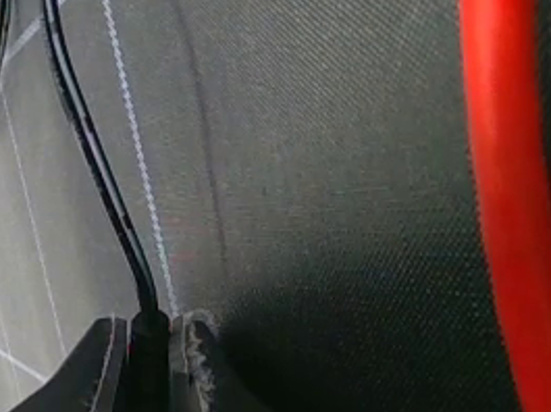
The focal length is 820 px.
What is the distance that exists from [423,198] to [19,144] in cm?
17.8

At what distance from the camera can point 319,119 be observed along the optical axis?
0.340 ft

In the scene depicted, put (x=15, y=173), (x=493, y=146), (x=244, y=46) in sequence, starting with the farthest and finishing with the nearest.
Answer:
(x=15, y=173) > (x=244, y=46) > (x=493, y=146)

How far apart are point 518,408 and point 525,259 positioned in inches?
0.77

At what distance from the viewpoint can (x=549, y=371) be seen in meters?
0.073

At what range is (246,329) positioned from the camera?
0.134 m

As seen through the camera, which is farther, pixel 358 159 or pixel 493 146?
pixel 358 159

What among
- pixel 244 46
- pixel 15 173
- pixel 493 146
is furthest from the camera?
pixel 15 173

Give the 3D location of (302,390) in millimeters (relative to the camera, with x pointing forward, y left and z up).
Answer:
(122, -4, -28)

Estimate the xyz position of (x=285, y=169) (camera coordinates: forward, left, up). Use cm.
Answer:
(11.3, -0.1, 0.5)

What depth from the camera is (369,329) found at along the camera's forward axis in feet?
0.341

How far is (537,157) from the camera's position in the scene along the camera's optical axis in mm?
72

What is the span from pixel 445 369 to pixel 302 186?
0.031 m

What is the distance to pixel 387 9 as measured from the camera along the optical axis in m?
0.088

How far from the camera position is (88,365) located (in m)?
0.114

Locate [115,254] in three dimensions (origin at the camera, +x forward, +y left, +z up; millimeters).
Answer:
(184, 37, -11)

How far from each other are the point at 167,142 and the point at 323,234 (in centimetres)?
4.8

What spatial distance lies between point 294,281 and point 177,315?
0.146 ft

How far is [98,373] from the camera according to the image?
110 millimetres

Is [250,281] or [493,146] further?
[250,281]

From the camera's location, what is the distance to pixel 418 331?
0.313 feet

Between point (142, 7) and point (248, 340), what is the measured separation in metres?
0.060
